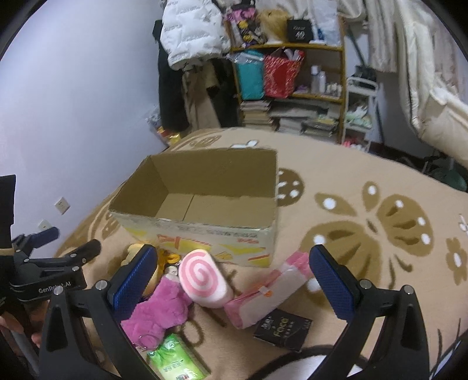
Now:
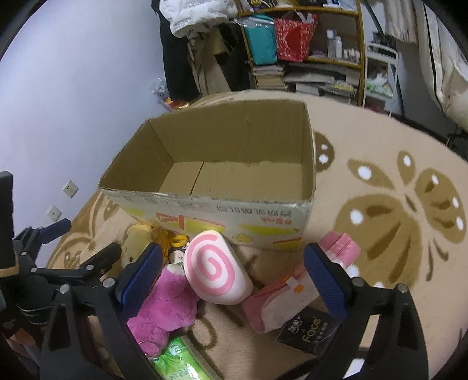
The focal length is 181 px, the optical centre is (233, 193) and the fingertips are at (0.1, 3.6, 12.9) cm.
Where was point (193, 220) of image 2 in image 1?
[187, 241]
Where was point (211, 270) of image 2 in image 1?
[200, 278]
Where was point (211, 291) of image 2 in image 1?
[200, 294]
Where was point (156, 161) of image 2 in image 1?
[154, 191]
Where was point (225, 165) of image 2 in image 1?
[212, 197]
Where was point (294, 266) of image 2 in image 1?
[266, 277]
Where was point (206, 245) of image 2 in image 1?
[196, 260]
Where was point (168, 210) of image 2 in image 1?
[168, 232]
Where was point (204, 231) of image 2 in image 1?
[195, 249]
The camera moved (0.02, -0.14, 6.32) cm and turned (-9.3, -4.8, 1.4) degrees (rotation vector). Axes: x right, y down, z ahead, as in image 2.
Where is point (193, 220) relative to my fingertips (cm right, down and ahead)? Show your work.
Same point in image 1: (187, 241)
Lens distortion: too large to triangulate
Depth ≈ 18.2 cm
Right of the camera = (x - centre x) * depth / focal length = (193 - 233) * 18.2 / 181 = -4.0 cm
Down from the camera = (y - centre y) * depth / focal length = (220 - 193) * 18.2 / 181 = 2.7 cm
From the fingertips = (right, down, depth) - fingertips = (-4.0, 2.7, 18.2) - (0.1, 3.6, 12.9) = (-4.1, -0.9, 5.3) cm
Between the fingers? no
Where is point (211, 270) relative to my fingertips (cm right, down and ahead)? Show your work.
Same point in image 1: (200, 278)
Lens distortion: too large to triangulate
Depth ≈ 16.1 cm
Right of the camera ≈ -2.2 cm
Down from the camera ≈ 7.4 cm
From the fingertips = (right, down, depth) - fingertips = (-2.2, 7.4, 16.1) - (0.1, 3.6, 12.9) = (-2.3, 3.8, 3.2) cm
Between the fingers? no
